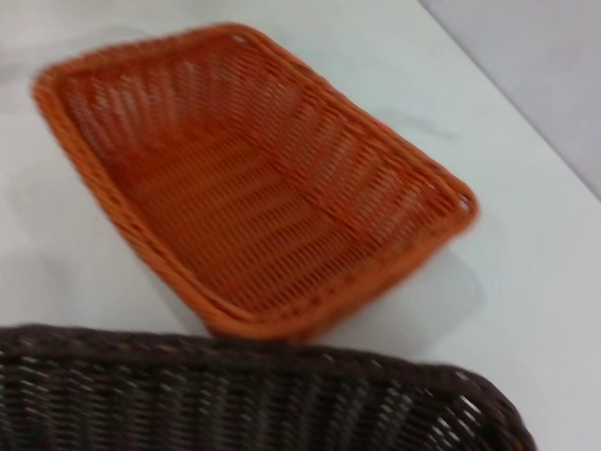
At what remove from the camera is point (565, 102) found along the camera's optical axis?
1.785 ft

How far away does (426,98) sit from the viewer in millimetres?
606

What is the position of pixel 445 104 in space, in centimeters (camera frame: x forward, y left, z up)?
(60.2, -14.6, 12.9)

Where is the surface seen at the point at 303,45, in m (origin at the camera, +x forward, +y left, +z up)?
(0.649, 0.004, 0.206)

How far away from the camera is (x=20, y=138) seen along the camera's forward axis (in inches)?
19.53

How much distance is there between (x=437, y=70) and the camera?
647mm

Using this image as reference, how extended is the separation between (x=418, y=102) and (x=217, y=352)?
0.413 m

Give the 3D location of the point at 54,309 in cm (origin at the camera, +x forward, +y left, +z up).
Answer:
(38.3, 16.8, -5.5)

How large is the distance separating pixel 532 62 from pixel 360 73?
17.4 cm

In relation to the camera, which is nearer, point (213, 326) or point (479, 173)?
point (213, 326)

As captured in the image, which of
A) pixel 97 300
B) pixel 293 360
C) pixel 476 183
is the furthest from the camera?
pixel 476 183

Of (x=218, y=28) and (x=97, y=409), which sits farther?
(x=218, y=28)

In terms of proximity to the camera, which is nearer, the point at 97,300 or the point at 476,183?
the point at 97,300

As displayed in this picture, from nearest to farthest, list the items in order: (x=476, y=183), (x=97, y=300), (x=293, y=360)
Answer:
(x=293, y=360), (x=97, y=300), (x=476, y=183)

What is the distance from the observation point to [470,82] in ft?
2.095

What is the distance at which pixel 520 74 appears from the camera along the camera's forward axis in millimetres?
592

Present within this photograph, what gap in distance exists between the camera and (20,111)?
0.517 m

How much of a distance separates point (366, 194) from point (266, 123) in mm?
117

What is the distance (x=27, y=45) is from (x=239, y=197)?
302 millimetres

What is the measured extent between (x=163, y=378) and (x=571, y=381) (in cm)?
28.0

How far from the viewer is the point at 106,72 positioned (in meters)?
0.427

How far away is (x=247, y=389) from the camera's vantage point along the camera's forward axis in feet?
0.906

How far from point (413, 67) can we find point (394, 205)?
287mm
